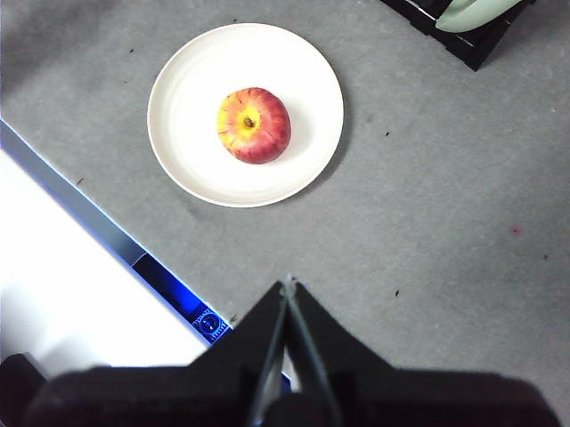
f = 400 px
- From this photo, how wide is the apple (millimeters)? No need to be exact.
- Approximately 68 millimeters.
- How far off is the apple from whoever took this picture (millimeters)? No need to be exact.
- The depth is 370 millimeters.
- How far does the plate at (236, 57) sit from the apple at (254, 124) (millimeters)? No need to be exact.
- My estimate is 115 millimeters.
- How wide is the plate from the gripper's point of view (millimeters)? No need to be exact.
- The plate: about 201 millimeters.
